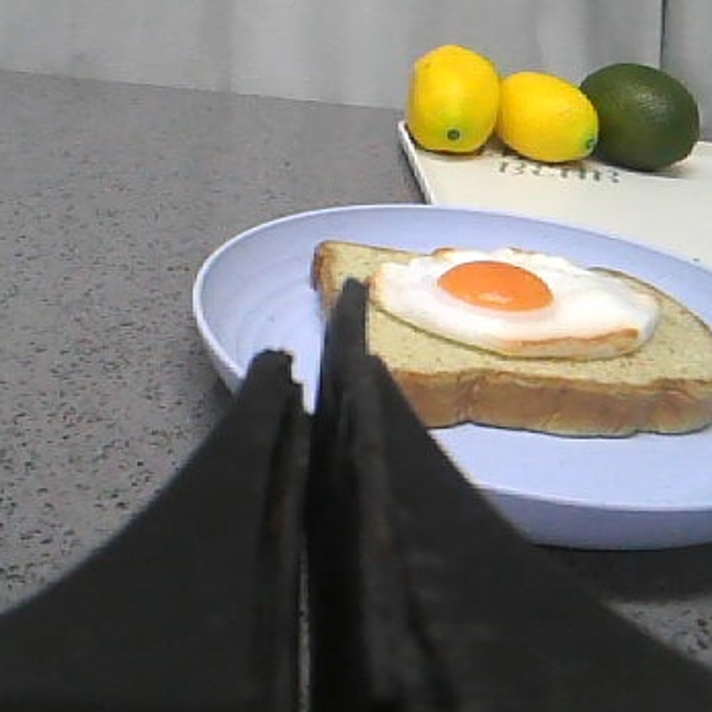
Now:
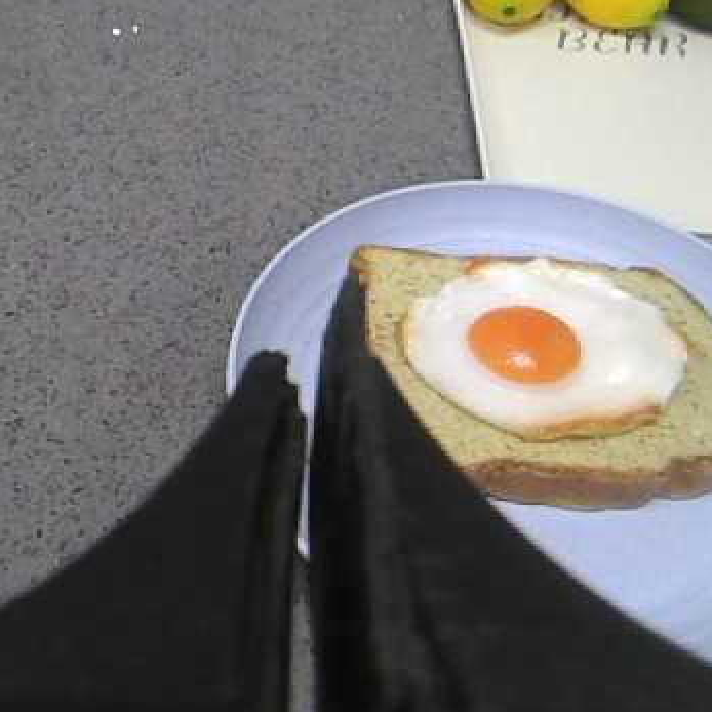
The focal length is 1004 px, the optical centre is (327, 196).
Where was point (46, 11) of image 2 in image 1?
[9, 127]
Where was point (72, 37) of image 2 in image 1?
[34, 142]
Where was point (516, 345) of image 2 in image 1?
[486, 287]
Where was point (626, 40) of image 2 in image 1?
[562, 171]
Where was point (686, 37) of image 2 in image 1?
[617, 173]
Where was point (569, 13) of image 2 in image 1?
[507, 152]
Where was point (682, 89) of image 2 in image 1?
[619, 200]
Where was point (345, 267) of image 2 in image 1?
[311, 260]
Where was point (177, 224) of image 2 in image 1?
[134, 249]
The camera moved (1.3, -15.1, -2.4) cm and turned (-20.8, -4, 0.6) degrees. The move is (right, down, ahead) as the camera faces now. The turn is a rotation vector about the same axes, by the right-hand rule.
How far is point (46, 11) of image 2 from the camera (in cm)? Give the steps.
Match in image 1: (9, 127)
Lens distortion: small
Without the rotation = (9, 127) rotated by (20.8, 4, -0.6) degrees = (56, -257)
Parallax in y = -257 - 11 = -268 px
Pixels from centre = -257 - 196 = -453 px
Depth = (focal length * move down - pixels from centre * move ahead) / parallax = (1004 * (-15.1) - (-453) * (-2.4)) / (-268) = (-15160.4 - 1087.2) / (-268) = -16247.6 / (-268) = 60.6 cm
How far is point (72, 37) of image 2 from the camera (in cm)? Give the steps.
Match in image 1: (34, 142)
Lens distortion: small
Without the rotation = (34, 142) rotated by (20.8, 4, -0.6) degrees = (84, -241)
Parallax in y = -241 - 37 = -278 px
Pixels from centre = -241 - 196 = -437 px
Depth = (focal length * move down - pixels from centre * move ahead) / parallax = (1004 * (-15.1) - (-437) * (-2.4)) / (-278) = (-15160.4 - 1048.8) / (-278) = -16209.2 / (-278) = 58.3 cm
